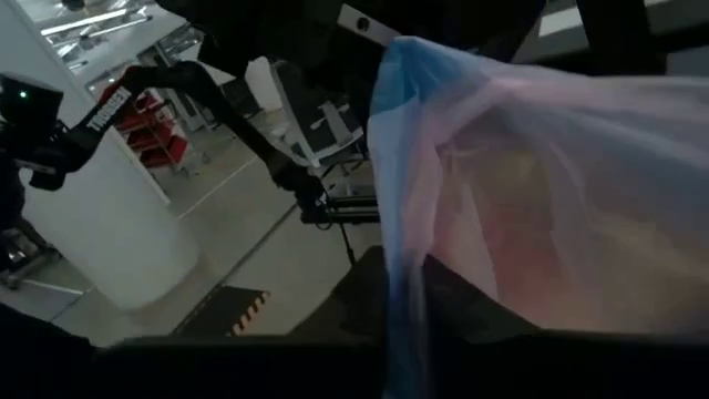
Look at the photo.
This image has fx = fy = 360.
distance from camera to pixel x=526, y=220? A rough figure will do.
approx. 14 cm
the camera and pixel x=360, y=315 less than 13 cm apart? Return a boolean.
true
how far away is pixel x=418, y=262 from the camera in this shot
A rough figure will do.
approx. 9 cm
